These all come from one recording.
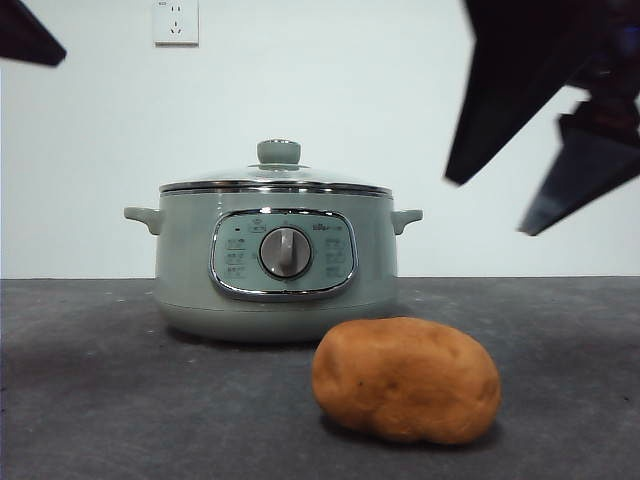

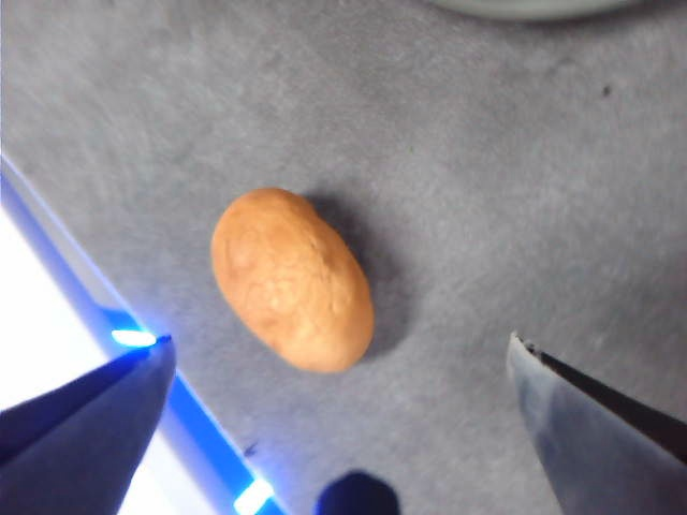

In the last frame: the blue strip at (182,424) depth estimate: 0.083 m.
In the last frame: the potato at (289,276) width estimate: 0.057 m.
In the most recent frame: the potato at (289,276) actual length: 0.091 m.
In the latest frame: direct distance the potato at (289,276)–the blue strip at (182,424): 0.123 m.
